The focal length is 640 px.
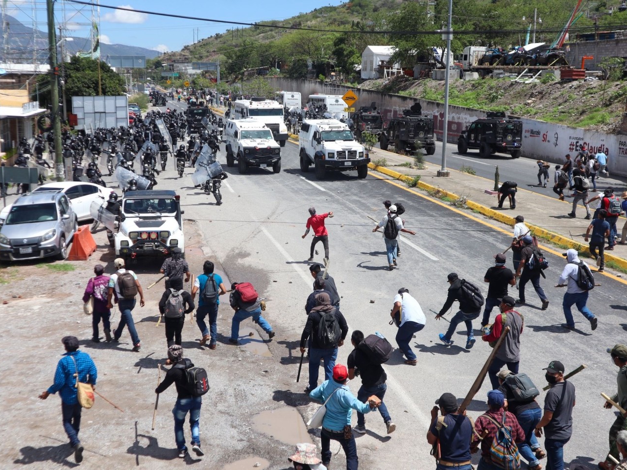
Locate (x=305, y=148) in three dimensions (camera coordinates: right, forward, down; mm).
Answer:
(-377, 29685, -4022)

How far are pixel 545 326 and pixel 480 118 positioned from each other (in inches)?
1216

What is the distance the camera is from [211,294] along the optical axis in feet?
33.0

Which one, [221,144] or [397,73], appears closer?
[221,144]

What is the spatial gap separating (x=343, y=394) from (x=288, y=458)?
4.01 feet

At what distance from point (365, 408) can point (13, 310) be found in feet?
28.8

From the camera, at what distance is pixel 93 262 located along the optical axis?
16.0 m

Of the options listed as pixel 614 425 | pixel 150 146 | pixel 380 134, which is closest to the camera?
pixel 614 425

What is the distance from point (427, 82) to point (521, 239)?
4870cm

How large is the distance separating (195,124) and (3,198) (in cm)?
2774

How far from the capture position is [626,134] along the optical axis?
2989 centimetres

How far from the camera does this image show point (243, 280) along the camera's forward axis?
46.3 feet

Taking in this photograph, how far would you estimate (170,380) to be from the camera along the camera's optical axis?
7013mm

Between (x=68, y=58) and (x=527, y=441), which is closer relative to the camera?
(x=527, y=441)

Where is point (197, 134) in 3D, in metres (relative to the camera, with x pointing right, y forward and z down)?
(-8.72, 47.67, -7.50)

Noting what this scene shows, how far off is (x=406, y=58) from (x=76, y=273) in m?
54.0

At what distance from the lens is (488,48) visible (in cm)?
6179

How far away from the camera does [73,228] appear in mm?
17857

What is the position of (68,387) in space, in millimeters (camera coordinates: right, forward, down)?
(-2735, 7076, 1697)

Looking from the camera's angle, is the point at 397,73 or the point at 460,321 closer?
the point at 460,321

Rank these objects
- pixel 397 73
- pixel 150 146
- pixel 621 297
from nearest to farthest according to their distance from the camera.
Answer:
pixel 621 297 → pixel 150 146 → pixel 397 73

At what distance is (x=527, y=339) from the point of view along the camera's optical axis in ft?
35.0

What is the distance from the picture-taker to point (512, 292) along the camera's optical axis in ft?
43.3
